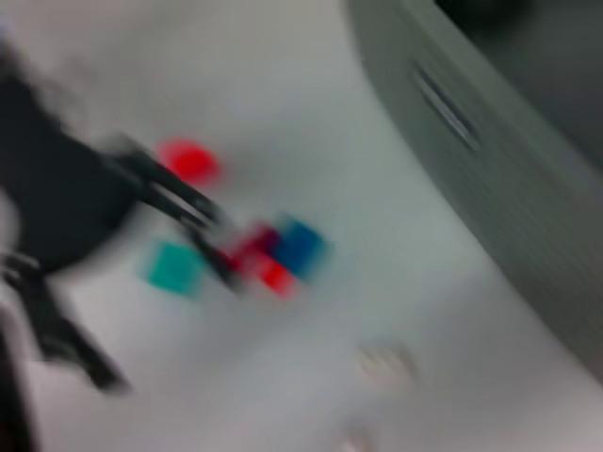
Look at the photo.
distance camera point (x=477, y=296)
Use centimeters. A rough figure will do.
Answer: 35cm
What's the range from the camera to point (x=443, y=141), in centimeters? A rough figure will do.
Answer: 31cm
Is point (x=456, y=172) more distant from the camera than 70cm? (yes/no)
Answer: no
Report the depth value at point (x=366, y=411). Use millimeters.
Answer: 339mm
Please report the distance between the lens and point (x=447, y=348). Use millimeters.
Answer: 342mm
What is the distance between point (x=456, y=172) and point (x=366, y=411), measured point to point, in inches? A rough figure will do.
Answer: 6in
